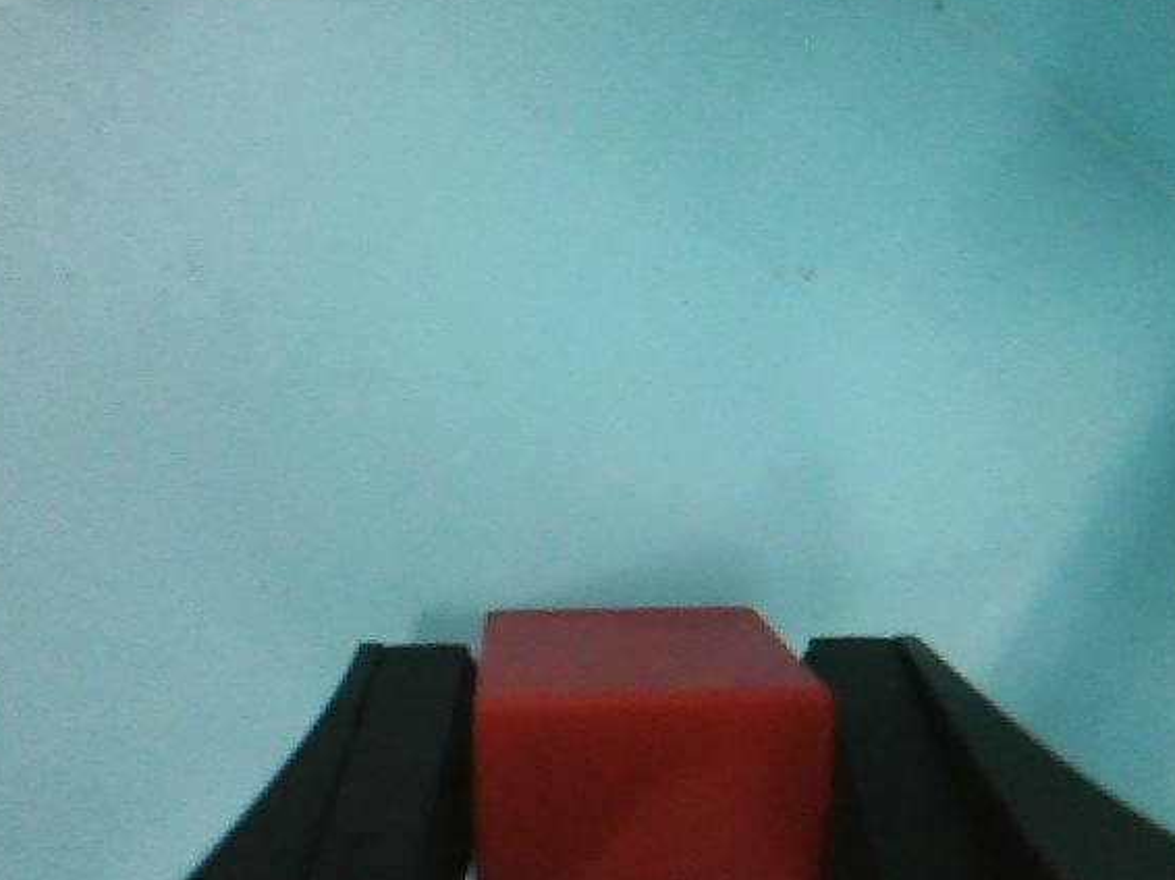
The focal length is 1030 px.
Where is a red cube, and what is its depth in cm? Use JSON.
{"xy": [657, 741], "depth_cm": 9.6}
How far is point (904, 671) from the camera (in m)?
0.108
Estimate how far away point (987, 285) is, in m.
0.154
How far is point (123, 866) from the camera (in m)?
0.141
